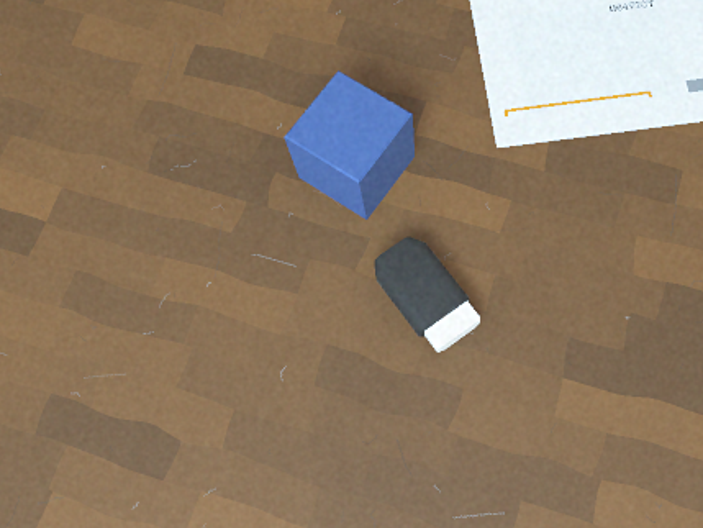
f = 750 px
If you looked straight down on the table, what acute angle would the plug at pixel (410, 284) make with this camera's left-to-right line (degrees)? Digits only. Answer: 56
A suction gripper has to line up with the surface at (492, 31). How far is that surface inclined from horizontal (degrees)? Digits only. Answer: 0
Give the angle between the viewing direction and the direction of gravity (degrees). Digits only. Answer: 21
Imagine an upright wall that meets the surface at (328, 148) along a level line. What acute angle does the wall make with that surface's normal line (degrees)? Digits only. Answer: 1
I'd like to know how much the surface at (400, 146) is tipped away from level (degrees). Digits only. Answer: 90
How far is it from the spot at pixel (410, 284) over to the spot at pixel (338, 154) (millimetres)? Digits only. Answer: 55
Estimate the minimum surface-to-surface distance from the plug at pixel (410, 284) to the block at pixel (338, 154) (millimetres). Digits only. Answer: 19
